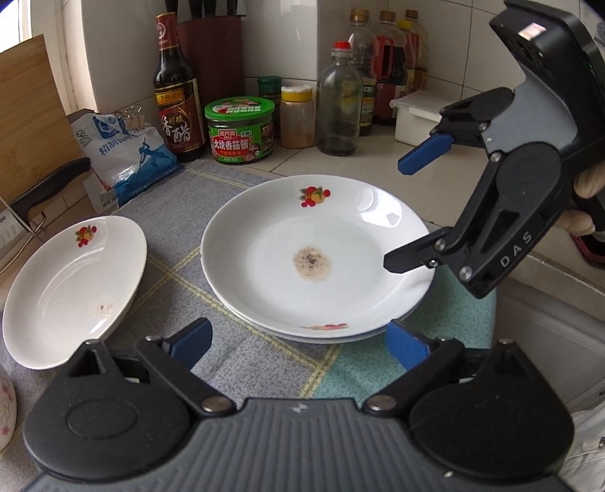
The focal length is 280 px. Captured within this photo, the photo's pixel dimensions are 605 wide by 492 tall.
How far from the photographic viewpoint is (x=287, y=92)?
0.373 m

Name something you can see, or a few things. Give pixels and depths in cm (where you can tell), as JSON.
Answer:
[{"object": "brown stain", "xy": [314, 257], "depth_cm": 23.7}, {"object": "glass bottle", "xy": [338, 102]}, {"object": "salt bag", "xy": [125, 155], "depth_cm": 31.4}, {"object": "green-lidded jar", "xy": [240, 129], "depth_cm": 35.1}, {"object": "white box", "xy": [420, 117], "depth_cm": 40.5}]

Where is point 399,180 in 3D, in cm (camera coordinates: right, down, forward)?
(13.6, -9.8, 36.0)

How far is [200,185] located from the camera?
1.140ft

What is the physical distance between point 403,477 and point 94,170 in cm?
43.1

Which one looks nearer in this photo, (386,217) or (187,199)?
(386,217)

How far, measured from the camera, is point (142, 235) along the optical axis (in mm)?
227

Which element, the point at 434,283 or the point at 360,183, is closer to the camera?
the point at 434,283

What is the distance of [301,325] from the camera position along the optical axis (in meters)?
0.189

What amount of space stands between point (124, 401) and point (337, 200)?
0.253 metres

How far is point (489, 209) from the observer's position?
12.8 centimetres

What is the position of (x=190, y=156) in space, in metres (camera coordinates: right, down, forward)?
(-0.172, -0.152, 0.406)

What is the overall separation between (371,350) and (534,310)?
36.6 cm

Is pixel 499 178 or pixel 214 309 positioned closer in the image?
pixel 499 178

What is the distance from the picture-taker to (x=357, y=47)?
0.372 metres

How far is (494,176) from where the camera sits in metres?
0.123

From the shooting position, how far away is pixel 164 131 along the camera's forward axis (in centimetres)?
37.3

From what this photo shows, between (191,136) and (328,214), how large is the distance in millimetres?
261
